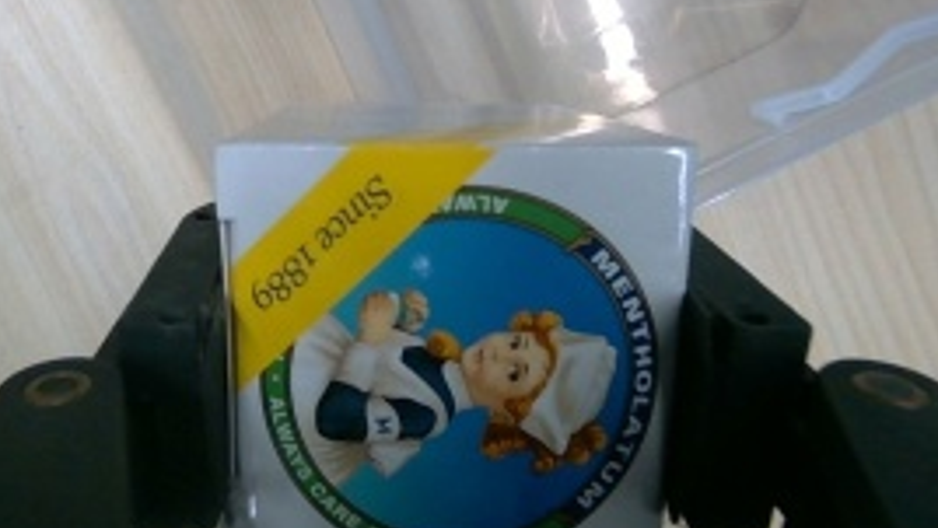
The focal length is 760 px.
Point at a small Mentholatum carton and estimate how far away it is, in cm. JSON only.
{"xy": [460, 236], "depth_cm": 7.8}
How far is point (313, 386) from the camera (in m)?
0.08
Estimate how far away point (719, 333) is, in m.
0.07
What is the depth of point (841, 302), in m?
0.31
